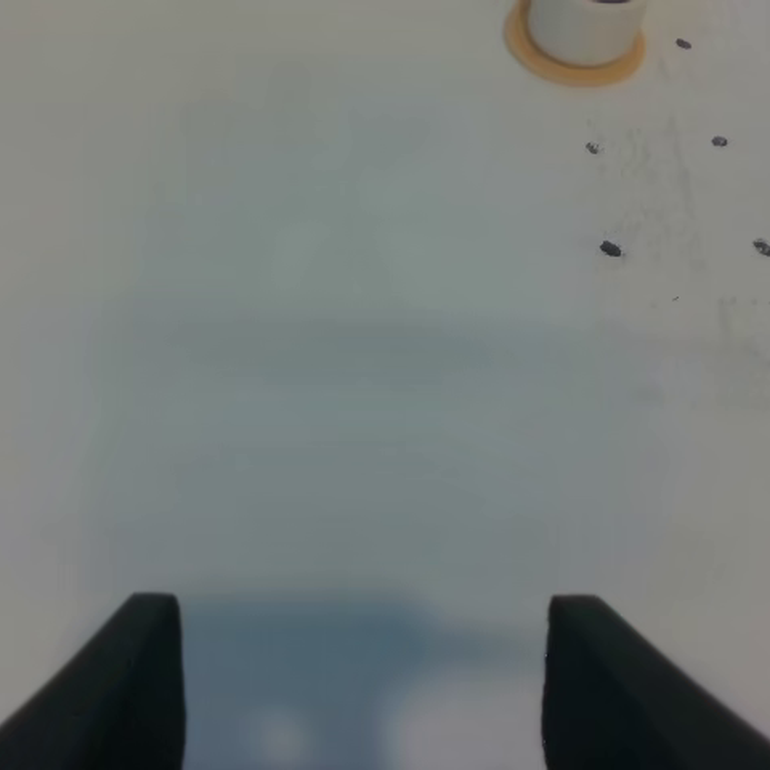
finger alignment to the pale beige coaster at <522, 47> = Right 8.5 cm / up 4.2 cm.
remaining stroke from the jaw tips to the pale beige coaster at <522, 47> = 40.5 cm.
